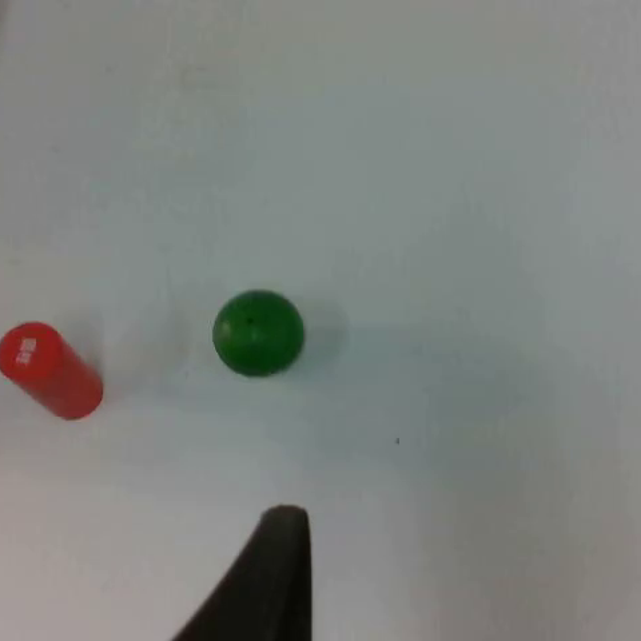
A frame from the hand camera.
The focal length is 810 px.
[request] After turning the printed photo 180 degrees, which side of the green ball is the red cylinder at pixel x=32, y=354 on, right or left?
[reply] Right.
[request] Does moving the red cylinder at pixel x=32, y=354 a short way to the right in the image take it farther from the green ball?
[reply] No.
